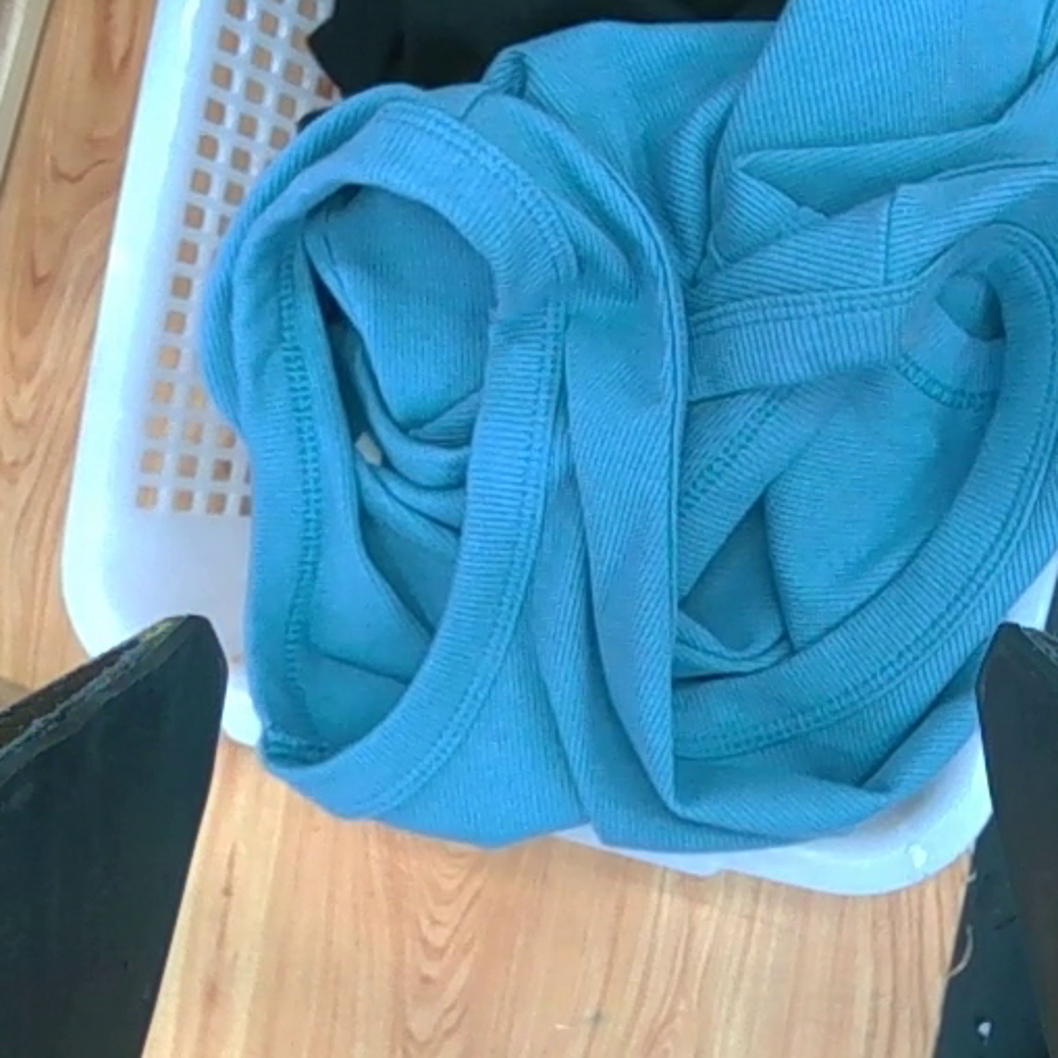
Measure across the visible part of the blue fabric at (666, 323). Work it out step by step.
True span ≈ 19.6 cm
Edge pixels: (509, 50), (928, 778)
Span in pixels = sqrt((928 - 509)^2 + (778 - 50)^2) = 840 px
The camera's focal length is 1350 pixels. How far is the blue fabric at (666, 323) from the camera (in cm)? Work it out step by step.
Depth = focal length * true span / span in pixels = 1350 * 19.6 / 840 = 31.5 cm
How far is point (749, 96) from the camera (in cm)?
30.1
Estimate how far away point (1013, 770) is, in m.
0.14
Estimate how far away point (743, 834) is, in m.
0.32
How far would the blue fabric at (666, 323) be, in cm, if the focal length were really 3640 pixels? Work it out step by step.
Depth = focal length * true span / span in pixels = 3640 * 19.6 / 840 = 84.9 cm
